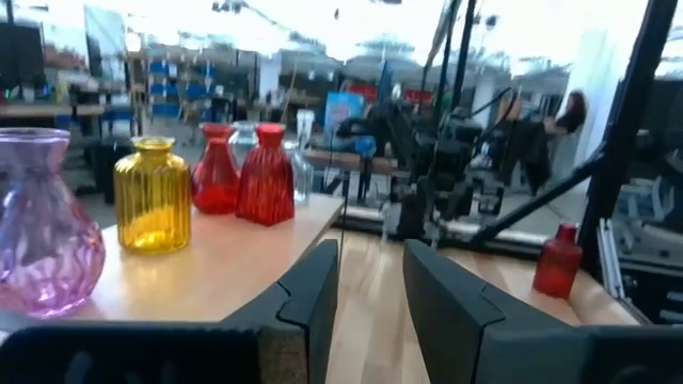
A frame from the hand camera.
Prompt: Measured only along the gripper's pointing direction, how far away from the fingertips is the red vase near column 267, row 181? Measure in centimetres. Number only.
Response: 27.6

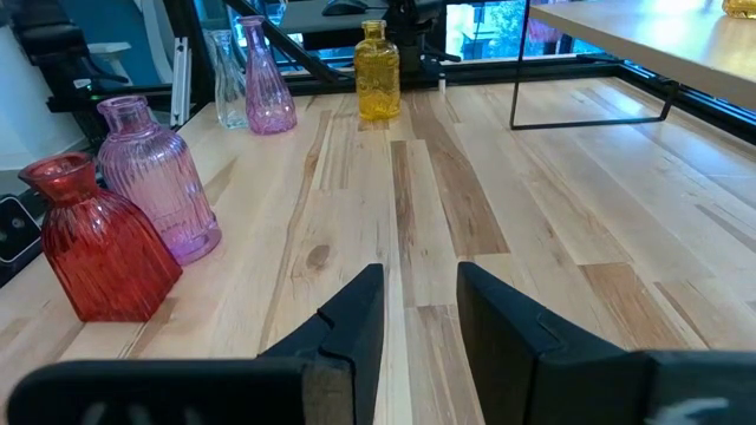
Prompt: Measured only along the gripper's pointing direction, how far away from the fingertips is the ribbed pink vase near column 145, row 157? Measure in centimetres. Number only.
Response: 17.1

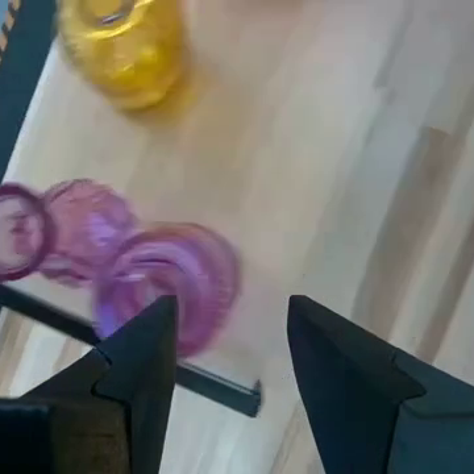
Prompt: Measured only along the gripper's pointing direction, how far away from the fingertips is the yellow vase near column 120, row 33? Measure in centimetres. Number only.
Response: 10.5

